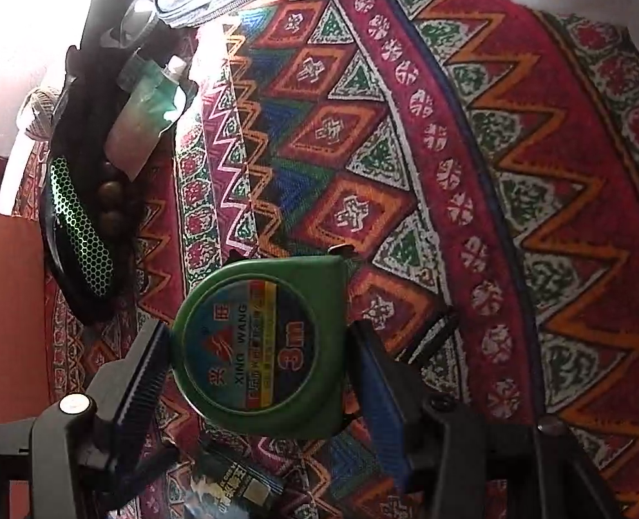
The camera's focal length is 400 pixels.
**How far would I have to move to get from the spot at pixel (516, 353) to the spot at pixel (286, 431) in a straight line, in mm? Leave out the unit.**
75

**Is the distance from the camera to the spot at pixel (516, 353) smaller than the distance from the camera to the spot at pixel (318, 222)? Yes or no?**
yes

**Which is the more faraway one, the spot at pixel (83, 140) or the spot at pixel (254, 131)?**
spot at pixel (83, 140)

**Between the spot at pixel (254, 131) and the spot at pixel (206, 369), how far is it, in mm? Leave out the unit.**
122

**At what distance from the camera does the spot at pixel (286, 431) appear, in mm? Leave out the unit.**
113

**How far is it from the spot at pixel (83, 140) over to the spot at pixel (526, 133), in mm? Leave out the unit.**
260

